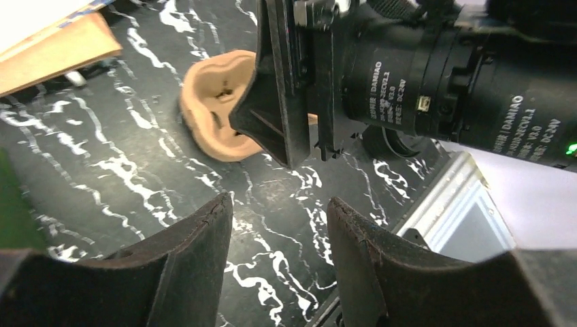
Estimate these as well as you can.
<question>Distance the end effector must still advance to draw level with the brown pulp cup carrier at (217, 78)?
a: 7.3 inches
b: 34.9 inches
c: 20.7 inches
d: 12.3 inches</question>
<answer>a</answer>
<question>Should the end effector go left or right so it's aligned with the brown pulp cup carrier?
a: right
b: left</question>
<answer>b</answer>
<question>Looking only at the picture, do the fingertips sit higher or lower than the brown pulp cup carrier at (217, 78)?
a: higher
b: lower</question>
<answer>b</answer>
